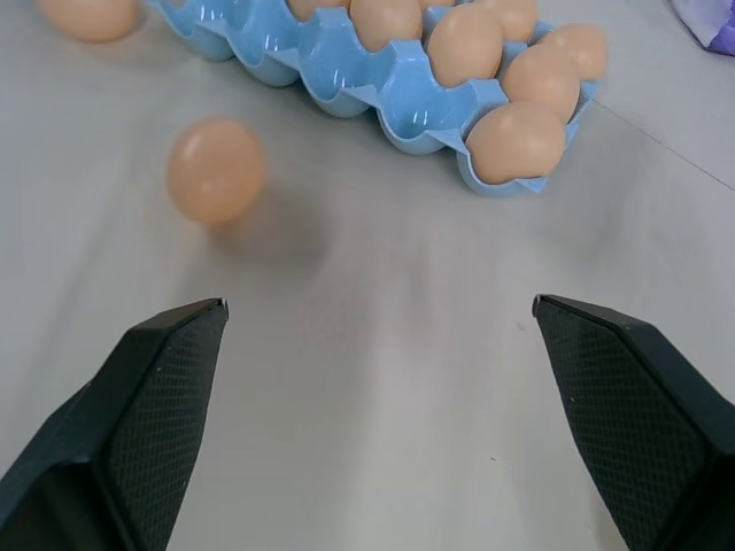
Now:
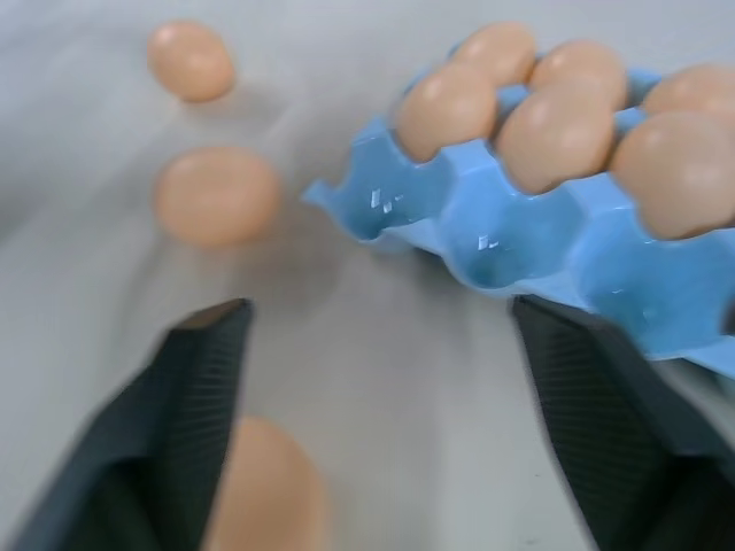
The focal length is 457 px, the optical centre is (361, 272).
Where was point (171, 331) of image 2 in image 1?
on the gripper
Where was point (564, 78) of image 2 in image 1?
out of view
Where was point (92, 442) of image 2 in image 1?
on the gripper
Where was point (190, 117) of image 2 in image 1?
out of view
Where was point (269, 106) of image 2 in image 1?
out of view
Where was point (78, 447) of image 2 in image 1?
on the gripper
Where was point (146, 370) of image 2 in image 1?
on the gripper
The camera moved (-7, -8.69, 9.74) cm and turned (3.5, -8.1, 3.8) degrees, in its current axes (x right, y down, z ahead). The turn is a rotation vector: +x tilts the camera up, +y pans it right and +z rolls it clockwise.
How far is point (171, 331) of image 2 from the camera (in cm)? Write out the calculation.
In image 1: it moves with the camera, so can't triangulate
Depth by eye: about 7.7 cm
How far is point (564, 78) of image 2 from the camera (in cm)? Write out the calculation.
In image 1: out of view, so can't triangulate
Depth by eye: about 19.5 cm
